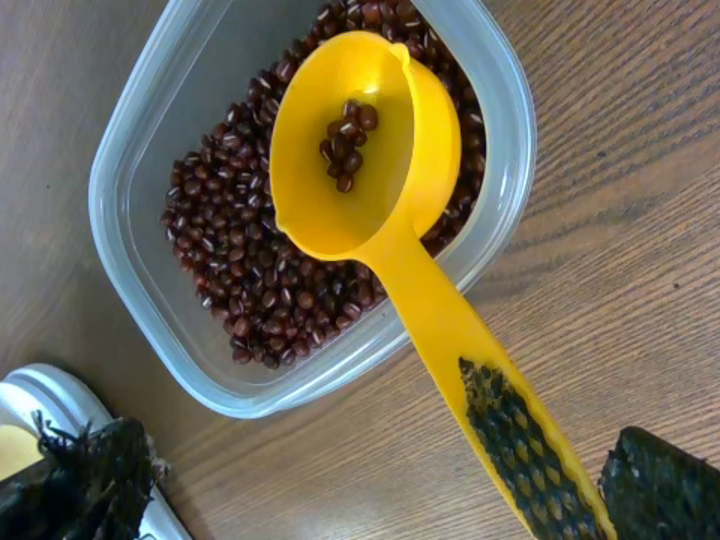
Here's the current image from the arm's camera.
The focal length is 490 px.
**Point (540, 300) and point (62, 326): which of them is farther from the lens? Tell me briefly.**
Point (62, 326) sits farther back.

**Which of these is closer to the viewer: point (597, 59) or point (201, 389)? Tell me briefly.**
Point (597, 59) is in front.

**Which is farther away in this picture, point (144, 77) or point (510, 77)? Tell me briefly.**
Probably point (144, 77).

